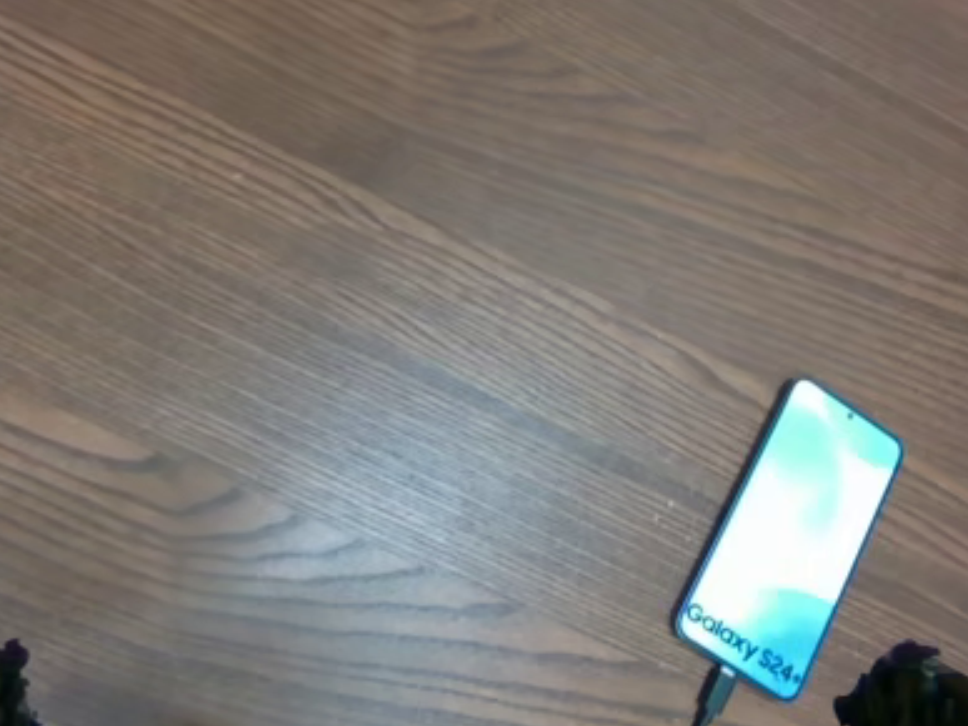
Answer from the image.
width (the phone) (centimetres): 7.8
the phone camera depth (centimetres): 41.1
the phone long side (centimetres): 15.4
